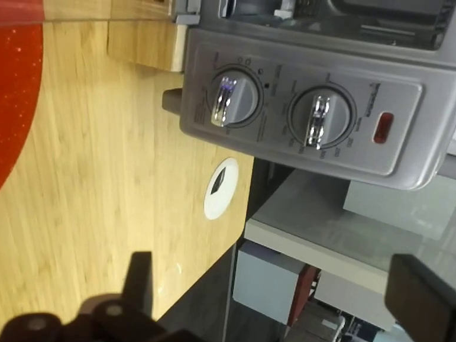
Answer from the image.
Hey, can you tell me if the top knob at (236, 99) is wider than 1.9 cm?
Yes.

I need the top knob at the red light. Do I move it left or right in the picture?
Right.

